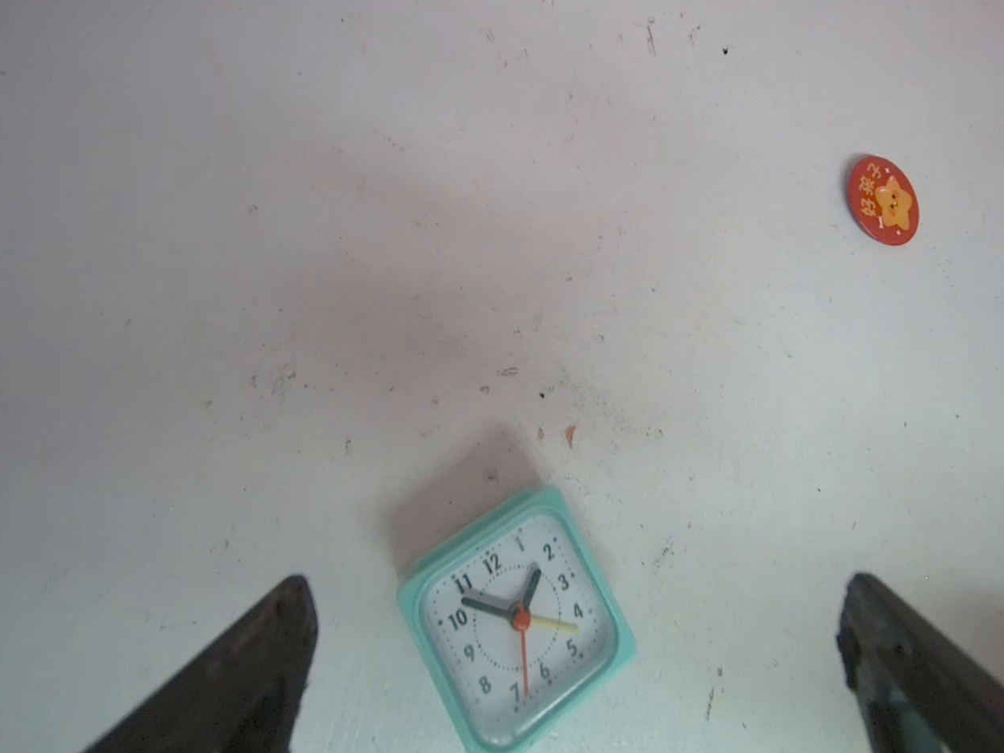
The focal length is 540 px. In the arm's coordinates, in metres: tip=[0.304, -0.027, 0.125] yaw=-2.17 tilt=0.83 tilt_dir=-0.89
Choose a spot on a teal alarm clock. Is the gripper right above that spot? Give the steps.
Teal alarm clock: pixel (515, 620)
Where the gripper would land: (489, 561)
Gap right in the picture ≈ 0.009 m
Gap up in the picture ≈ -0.017 m
Picture right, in the arm's axes = (cos(yaw), sin(yaw)) = (cos(-2.17), sin(-2.17)) = (-0.564, -0.826)
Picture up, in the arm's axes = (-sin(yaw), cos(yaw)) = (0.826, -0.564)
Move = gap right × picture right + gap up × picture up = 0.009 × (-0.564, -0.826) + (-0.017) × (0.826, -0.564) = (-0.019, 0.002) m
New position = tip + move = (0.304, -0.027) + (-0.019, 0.002) = (0.285, -0.025) m
Length of the move = √((-0.019)² + 0.002²) = 0.019 m
Lined up (within 0.02 m)? 0.019 < 0.02, so yes
